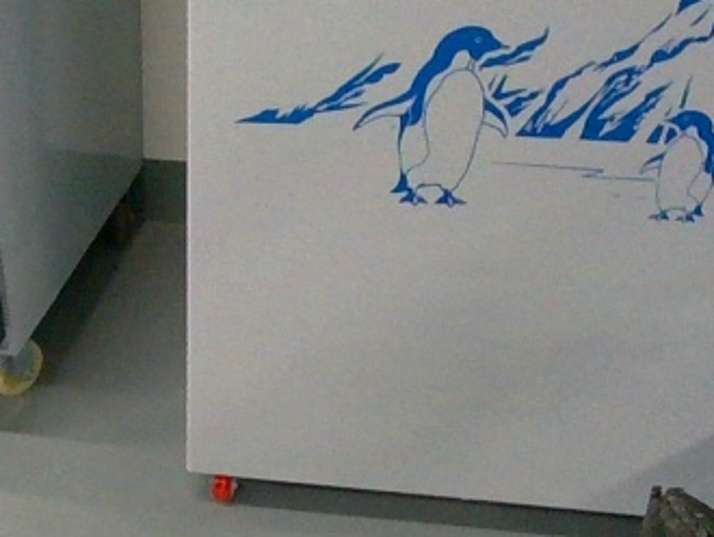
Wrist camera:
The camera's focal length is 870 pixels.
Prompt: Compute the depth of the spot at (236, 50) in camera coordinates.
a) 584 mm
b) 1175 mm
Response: a)

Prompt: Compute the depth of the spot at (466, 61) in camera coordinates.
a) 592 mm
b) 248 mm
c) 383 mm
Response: a)

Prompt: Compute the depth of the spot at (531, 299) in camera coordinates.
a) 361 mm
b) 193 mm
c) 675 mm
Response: c)

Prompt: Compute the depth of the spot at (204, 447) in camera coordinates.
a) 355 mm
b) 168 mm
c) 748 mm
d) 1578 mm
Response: c)

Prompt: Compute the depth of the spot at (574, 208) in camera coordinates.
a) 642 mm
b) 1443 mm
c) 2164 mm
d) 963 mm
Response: a)

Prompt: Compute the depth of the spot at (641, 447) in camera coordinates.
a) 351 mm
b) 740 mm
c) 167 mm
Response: b)

